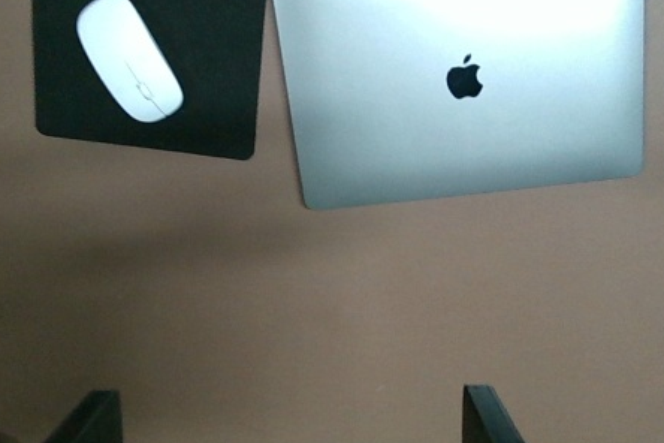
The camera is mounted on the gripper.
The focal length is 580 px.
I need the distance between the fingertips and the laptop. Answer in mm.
Roughly 388 mm

